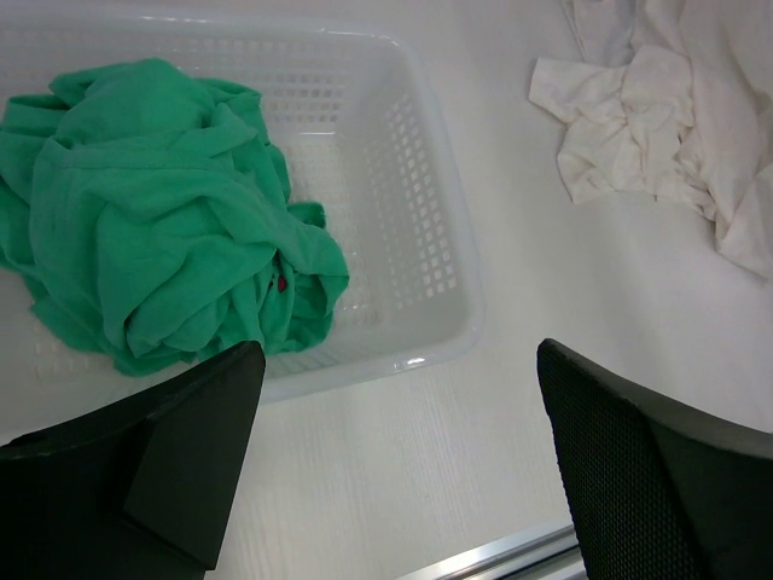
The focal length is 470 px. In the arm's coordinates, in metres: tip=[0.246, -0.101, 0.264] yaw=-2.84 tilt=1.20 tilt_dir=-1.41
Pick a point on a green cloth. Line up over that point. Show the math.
Green cloth: pixel (160, 247)
Where the gripper would land: (316, 391)
Offset right in the image ≈ -0.090 m
Offset up in the image ≈ 0.065 m
Image right, in the arm's axes = (cos(yaw), sin(yaw)) = (cos(-2.84), sin(-2.84)) = (-0.955, -0.297)
Image up, in the arm's axes = (-sin(yaw), cos(yaw)) = (0.297, -0.955)
Move = offset right × image right + offset up × image up = -0.090 × (-0.955, -0.297) + 0.065 × (0.297, -0.955) = (0.105, -0.035) m
New position = tip + move = (0.246, -0.101) + (0.105, -0.035) = (0.351, -0.136) m
Distance to move = √(0.105² + (-0.035)²) = 0.111 m
Lined up before moving (within 0.02 m)? 0.111 ≥ 0.02, so no
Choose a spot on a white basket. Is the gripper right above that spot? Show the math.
White basket: pixel (350, 108)
Where the gripper would land: (316, 391)
Offset right in the image ≈ 0.027 m
Offset up in the image ≈ 0.250 m
Image right, in the arm's axes = (cos(yaw), sin(yaw)) = (cos(-2.84), sin(-2.84)) = (-0.955, -0.297)
Image up, in the arm's axes = (-sin(yaw), cos(yaw)) = (0.297, -0.955)
Move = offset right × image right + offset up × image up = 0.027 × (-0.955, -0.297) + 0.250 × (0.297, -0.955) = (0.048, -0.247) m
New position = tip + move = (0.246, -0.101) + (0.048, -0.247) = (0.294, -0.348) m
Distance to move = √(0.048² + (-0.247)²) = 0.252 m
Lined up (within 0.02 m)? 0.252 ≥ 0.02, so no
